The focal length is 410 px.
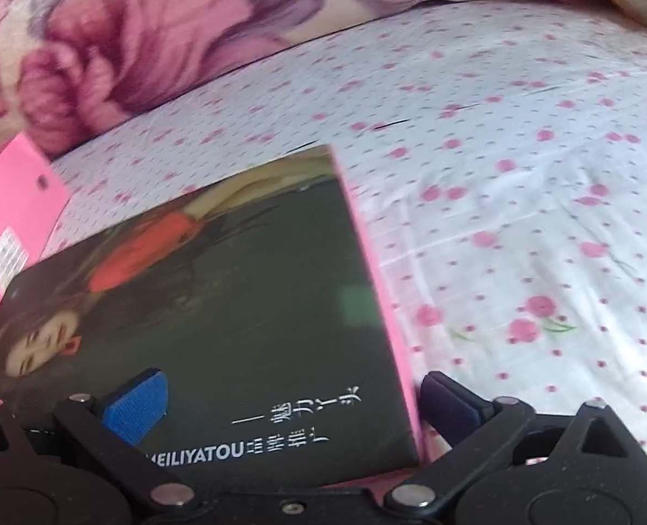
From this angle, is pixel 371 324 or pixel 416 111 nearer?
pixel 371 324

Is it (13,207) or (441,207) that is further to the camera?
(13,207)

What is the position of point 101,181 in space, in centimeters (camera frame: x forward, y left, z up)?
(41.6, 25.5, 9.8)

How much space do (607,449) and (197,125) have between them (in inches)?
18.16

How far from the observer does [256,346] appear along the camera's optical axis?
0.138 metres

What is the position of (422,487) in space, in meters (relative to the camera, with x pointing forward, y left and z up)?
(0.057, -0.017, -0.036)

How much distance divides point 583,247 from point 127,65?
0.570 m

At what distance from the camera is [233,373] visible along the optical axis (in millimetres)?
132

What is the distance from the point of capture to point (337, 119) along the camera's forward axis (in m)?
0.333

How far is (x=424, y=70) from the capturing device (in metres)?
0.364

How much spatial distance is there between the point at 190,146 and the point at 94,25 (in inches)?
11.06

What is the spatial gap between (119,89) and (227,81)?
0.159 metres

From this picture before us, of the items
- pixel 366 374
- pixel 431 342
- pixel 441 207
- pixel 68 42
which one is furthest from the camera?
pixel 68 42

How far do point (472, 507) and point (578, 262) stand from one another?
6.21 inches

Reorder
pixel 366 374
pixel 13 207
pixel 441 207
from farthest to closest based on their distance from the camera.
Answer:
pixel 13 207 > pixel 441 207 > pixel 366 374

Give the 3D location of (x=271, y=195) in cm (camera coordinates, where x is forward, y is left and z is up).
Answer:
(22.5, 2.9, 3.8)

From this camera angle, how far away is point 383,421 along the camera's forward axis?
105 millimetres

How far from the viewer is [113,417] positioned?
0.293ft

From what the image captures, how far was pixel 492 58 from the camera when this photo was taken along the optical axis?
0.351 metres

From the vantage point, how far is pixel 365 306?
139 mm

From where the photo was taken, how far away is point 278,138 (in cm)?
34.0

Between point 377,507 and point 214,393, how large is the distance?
0.087 m

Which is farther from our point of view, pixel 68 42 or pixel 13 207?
pixel 68 42
